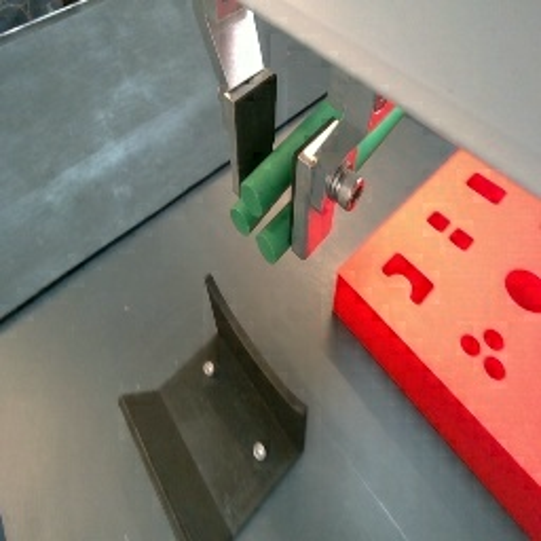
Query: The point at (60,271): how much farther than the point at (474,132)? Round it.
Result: Close to 13 in.
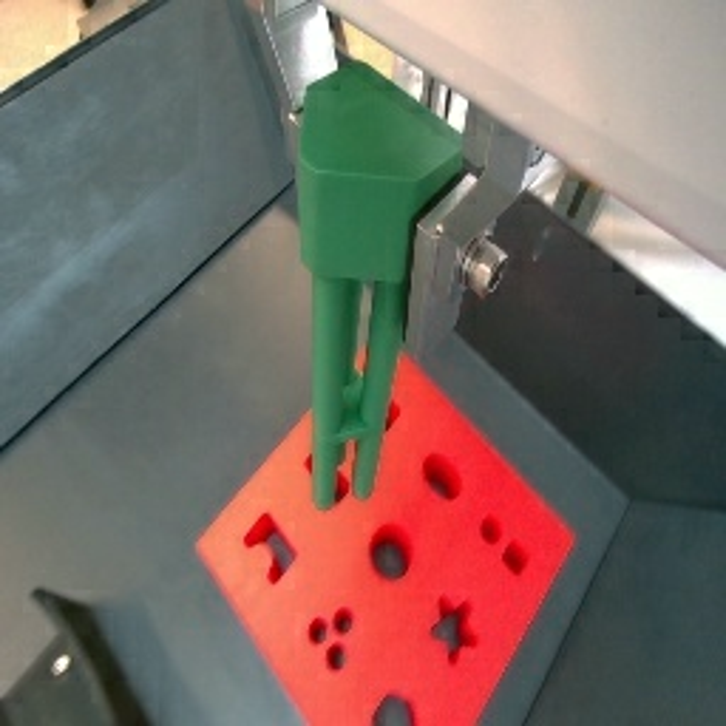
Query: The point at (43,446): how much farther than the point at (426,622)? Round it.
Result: Close to 4 in.
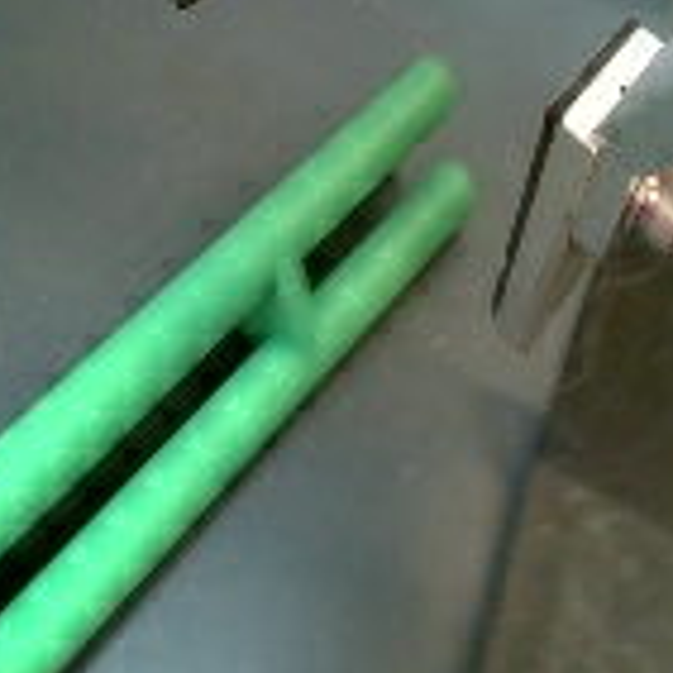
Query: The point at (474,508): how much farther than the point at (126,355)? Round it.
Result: Close to 1 in.
